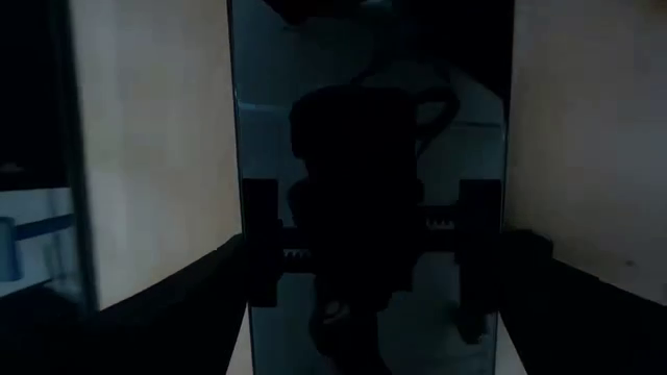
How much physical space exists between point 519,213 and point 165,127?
0.146 meters

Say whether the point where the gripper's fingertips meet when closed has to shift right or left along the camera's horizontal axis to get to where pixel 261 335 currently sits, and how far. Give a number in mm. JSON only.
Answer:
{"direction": "left", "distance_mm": 33}

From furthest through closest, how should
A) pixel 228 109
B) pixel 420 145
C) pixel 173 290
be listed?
pixel 228 109 > pixel 420 145 > pixel 173 290

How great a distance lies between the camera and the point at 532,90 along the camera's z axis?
93 millimetres

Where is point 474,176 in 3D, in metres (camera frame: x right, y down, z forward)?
(0.036, -0.003, 0.090)

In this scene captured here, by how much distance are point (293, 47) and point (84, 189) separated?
16.4cm

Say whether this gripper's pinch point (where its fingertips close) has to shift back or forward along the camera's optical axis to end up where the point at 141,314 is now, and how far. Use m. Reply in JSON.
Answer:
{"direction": "back", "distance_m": 0.052}

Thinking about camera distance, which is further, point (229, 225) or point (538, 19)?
point (229, 225)

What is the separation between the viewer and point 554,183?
3.77 inches

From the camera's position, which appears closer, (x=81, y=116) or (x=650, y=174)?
(x=650, y=174)

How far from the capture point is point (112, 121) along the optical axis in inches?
6.53

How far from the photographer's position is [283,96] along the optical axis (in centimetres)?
9.0

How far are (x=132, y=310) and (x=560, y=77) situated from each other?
0.371 feet

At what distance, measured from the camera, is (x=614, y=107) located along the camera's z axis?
0.283ft

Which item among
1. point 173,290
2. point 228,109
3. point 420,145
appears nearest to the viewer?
point 173,290

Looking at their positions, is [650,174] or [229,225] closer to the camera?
[650,174]

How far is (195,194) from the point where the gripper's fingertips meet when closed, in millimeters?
87

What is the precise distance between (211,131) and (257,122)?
0.194 feet

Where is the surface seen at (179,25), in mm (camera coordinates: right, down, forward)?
(-65, -67, 138)

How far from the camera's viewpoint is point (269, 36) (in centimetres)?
8.9

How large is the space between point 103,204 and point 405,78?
175mm

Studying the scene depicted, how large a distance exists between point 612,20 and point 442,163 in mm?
54

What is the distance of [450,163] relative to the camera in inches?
3.51

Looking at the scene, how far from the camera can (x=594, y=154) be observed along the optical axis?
0.090 meters

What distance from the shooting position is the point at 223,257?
3.30 inches

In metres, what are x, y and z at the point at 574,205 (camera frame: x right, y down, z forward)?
(0.067, 0.005, 0.095)

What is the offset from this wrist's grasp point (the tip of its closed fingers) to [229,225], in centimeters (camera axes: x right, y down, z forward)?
(-5.7, -0.3, 3.7)
